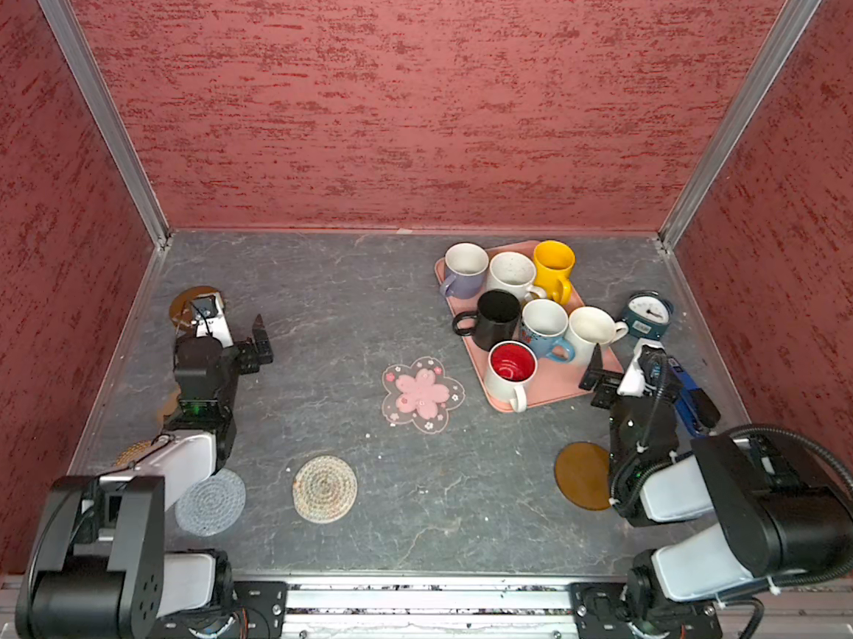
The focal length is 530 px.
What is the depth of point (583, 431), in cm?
94.1
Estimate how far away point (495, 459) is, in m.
0.909
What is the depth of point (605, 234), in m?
1.257
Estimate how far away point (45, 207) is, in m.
0.868
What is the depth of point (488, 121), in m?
1.032
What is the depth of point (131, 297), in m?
1.188
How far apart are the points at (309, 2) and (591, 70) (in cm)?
50.2
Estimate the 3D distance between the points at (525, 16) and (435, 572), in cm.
88.7
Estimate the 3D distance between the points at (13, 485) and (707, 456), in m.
0.934
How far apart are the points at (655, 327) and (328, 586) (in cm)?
74.0
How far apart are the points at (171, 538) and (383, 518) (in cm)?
32.7
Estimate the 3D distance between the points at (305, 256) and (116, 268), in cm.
39.0
